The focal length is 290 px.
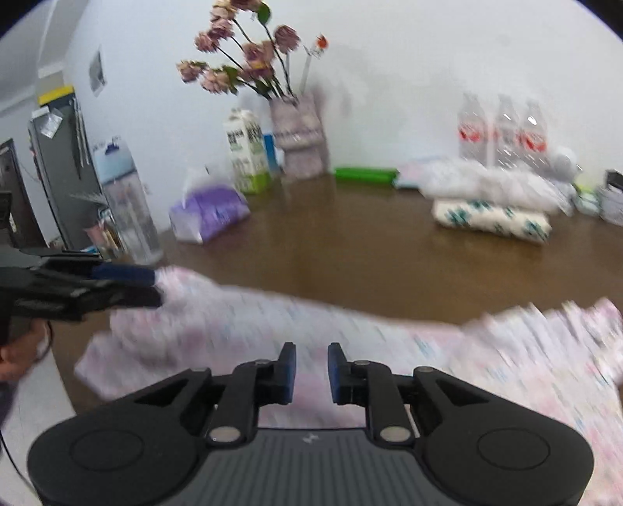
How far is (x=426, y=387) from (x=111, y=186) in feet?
1.670

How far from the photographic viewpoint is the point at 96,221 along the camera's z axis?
6.020ft

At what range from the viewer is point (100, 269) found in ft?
0.640

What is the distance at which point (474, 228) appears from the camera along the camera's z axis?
386 mm

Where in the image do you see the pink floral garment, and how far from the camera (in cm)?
[351, 331], 24.2 cm

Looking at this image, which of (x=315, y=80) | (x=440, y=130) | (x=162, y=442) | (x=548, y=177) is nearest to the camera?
(x=162, y=442)

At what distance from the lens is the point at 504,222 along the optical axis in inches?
13.60

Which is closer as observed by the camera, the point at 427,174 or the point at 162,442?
the point at 162,442

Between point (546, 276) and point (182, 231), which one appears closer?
point (546, 276)

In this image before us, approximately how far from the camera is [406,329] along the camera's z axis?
24.9 cm

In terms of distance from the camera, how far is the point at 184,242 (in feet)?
1.697

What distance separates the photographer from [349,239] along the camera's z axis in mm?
417

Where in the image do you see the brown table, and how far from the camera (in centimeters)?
(370, 249), 38.4 centimeters

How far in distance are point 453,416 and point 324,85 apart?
0.839 metres

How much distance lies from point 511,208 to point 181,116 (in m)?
1.258

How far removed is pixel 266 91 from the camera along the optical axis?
64.7 centimetres

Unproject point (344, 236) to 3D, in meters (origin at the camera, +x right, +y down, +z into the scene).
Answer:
(0.047, -0.066, 0.429)

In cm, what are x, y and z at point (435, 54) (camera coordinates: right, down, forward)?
(28.3, -52.2, 47.1)

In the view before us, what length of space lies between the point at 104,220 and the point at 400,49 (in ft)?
6.398
